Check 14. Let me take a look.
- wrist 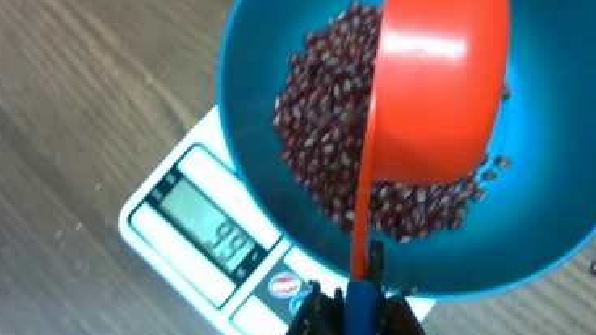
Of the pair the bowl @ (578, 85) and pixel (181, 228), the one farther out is pixel (181, 228).
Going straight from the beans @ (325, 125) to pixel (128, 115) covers 126 mm.
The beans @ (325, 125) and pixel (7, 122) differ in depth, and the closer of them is the beans @ (325, 125).
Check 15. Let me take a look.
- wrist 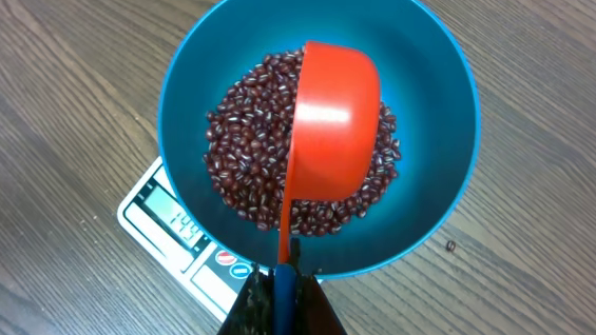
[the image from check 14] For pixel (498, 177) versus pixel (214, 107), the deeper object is pixel (214, 107).
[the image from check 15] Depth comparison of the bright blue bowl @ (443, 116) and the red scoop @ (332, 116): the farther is the bright blue bowl.
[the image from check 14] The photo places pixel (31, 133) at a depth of 313 mm.
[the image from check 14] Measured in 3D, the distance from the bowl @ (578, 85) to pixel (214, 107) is 194 mm.
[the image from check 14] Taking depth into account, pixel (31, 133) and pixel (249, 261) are 146 mm apart.
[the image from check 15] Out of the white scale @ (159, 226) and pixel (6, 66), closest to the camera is the white scale @ (159, 226).
